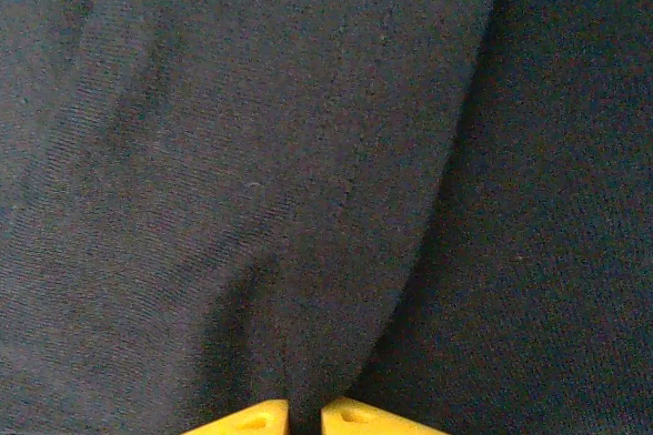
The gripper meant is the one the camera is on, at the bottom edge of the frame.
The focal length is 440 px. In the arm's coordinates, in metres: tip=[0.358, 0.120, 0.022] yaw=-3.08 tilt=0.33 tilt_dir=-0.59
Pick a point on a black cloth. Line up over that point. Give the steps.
Black cloth: at (198, 180)
Spot straight below the gripper: (304, 417)
Offset right in the picture ≈ -0.027 m
Offset up in the picture ≈ 0.050 m
Picture right, in the arm's axes = (cos(yaw), sin(yaw)) = (cos(-3.08), sin(-3.08)) = (-0.998, -0.062)
Picture up, in the arm's axes = (-sin(yaw), cos(yaw)) = (0.062, -0.998)
Move = offset right × picture right + offset up × picture up = -0.027 × (-0.998, -0.062) + 0.050 × (0.062, -0.998) = (0.030, -0.048) m
Target = tip + move = (0.358, 0.120) + (0.030, -0.048) = (0.388, 0.072) m
Distance to move = √(0.030² + (-0.048)²) = 0.057 m
Already lined up (within 0.02 m)? 0.057 ≥ 0.02, so no
